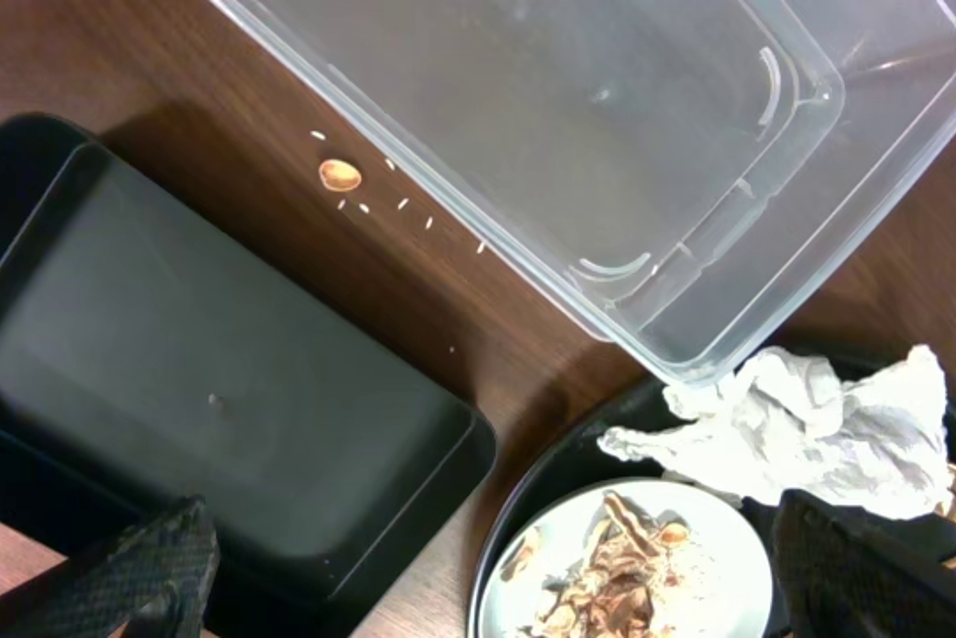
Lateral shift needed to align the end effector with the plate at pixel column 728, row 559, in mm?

right by 146 millimetres

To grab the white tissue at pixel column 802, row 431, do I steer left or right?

right

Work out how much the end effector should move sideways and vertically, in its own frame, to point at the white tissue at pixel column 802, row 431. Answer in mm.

right by 169 millimetres, down by 123 millimetres

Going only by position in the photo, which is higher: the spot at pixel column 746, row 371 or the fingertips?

the spot at pixel column 746, row 371

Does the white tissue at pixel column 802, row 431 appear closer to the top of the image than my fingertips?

yes

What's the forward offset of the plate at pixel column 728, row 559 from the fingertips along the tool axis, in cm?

about 18.9 centimetres

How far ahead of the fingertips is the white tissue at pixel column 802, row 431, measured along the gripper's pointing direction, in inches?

about 7.4 inches

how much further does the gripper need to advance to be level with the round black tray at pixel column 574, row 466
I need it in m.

about 0.202 metres

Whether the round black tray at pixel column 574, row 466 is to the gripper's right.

yes

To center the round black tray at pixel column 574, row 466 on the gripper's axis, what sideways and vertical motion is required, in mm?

right by 46 millimetres, down by 159 millimetres

